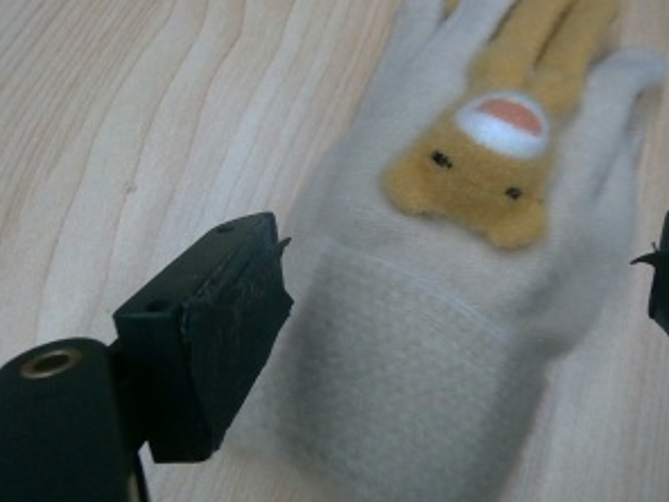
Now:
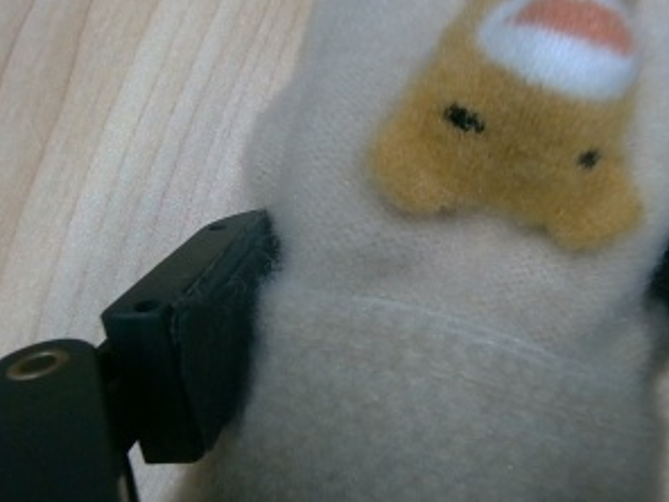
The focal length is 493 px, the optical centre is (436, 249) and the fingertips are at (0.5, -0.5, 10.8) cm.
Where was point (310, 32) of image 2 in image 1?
[364, 102]
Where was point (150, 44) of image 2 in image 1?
[249, 119]
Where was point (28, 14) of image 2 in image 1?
[163, 96]
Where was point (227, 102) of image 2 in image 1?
[303, 162]
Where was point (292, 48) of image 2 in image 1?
[349, 114]
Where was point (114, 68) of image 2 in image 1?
[224, 135]
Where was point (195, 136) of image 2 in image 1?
[280, 186]
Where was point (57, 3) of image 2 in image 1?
[184, 89]
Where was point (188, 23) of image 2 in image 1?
[276, 105]
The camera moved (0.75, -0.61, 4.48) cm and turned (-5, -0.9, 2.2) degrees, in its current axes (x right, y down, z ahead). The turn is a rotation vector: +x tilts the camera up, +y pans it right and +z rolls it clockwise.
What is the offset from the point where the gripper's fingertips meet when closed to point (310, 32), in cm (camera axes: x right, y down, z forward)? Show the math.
Same point in image 1: (364, 102)
Lens distortion: small
Corrected for the turn = (364, 102) rotated by (5, 0.9, -2.2) degrees = (363, 57)
Disparity in x = 363 − 310 = 53 px
Pixels from centre = 363 − 436 = -73 px
Depth = (focal length × move right − pixels from centre × move ahead) ÷ disparity = (493 × 0.75 − (-73) × 4.48) ÷ 53 = (369.75 − (-327.04)) ÷ 53 = 696.79 ÷ 53 = 13.1 cm
Right of the camera = (x − centre x) × depth ÷ focal length = (310 − 436) × 13.1 ÷ 493 = -3.3 cm
Down from the camera = (y − centre y) × depth ÷ focal length = (32 − 249) × 13.1 ÷ 493 = -5.8 cm
Offset = (right, down, depth) − fingertips = (-3.3, -5.8, 13.1) − (0.5, -0.5, 10.8) = (-3.8, -5.3, 2.3) cm
Between the fingers? no
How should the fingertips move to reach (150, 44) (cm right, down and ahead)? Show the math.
Same point in image 1: (249, 119)
Lens distortion: small
Corrected for the turn = (249, 119) rotated by (5, 0.9, -2.2) degrees = (247, 80)
Disparity in x = 247 − 150 = 97 px
Pixels from centre = 247 − 436 = -189 px
Depth = (focal length × move right − pixels from centre × move ahead) ÷ disparity = (493 × 0.75 − (-189) × 4.48) ÷ 97 = (369.75 − (-846.72)) ÷ 97 = 1216.47 ÷ 97 = 12.5 cm
Right of the camera = (x − centre x) × depth ÷ focal length = (150 − 436) × 12.5 ÷ 493 = -7.3 cm
Down from the camera = (y − centre y) × depth ÷ focal length = (44 − 249) × 12.5 ÷ 493 = -5.2 cm
Offset = (right, down, depth) − fingertips = (-7.3, -5.2, 12.5) − (0.5, -0.5, 10.8) = (-7.8, -4.7, 1.7) cm
Between the fingers? no
